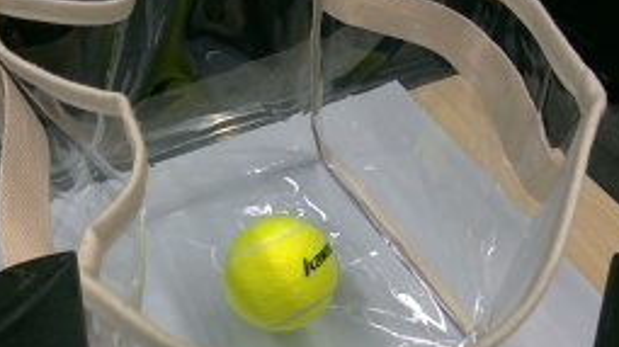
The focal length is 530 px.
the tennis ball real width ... 6.3 centimetres.
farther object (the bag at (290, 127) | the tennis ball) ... The bag.
